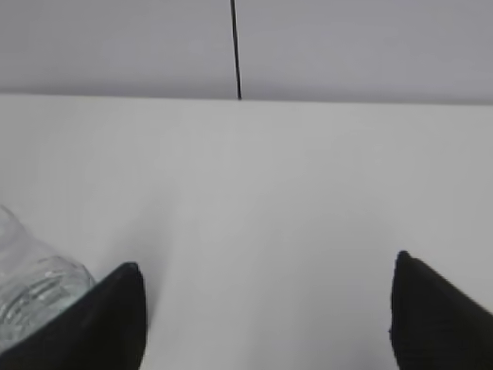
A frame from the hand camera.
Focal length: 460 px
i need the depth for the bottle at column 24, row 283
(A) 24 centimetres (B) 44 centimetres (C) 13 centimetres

A

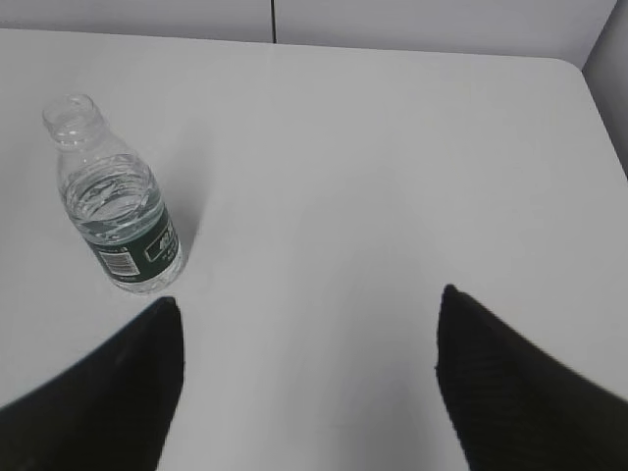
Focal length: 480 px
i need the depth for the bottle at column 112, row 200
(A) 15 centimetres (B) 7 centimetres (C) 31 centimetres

C

